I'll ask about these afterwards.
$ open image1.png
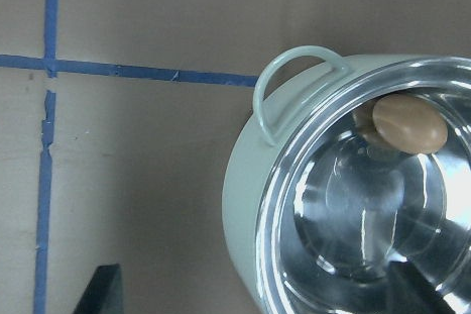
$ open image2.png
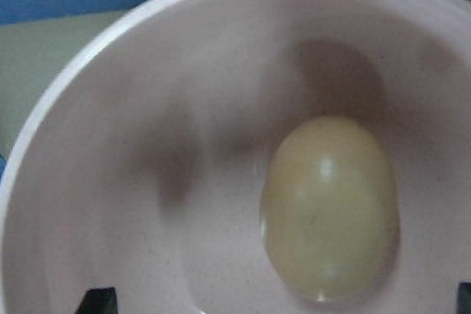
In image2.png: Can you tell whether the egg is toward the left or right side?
right

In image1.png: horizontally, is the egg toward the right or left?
right

